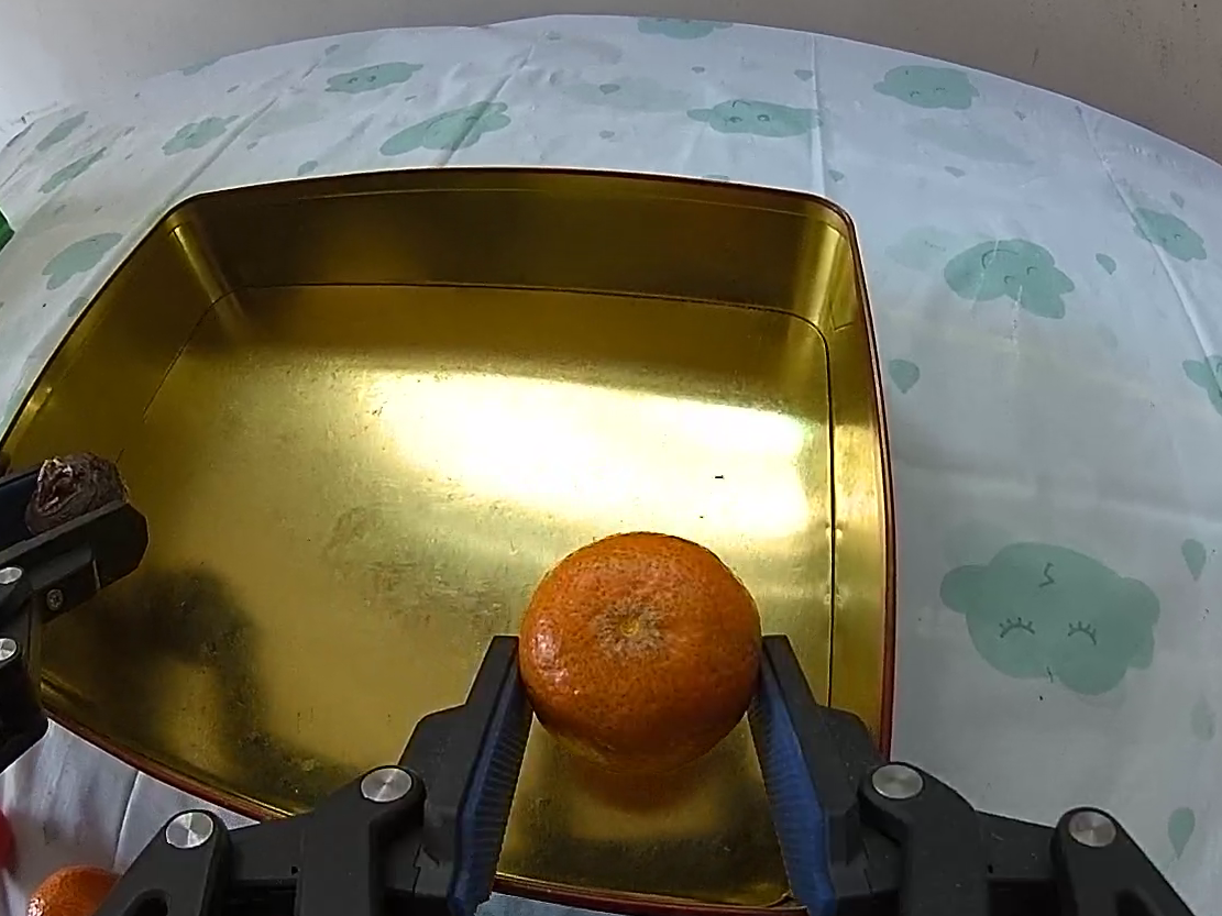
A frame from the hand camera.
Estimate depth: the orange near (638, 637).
10.1 cm.

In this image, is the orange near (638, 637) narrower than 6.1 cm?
Yes.

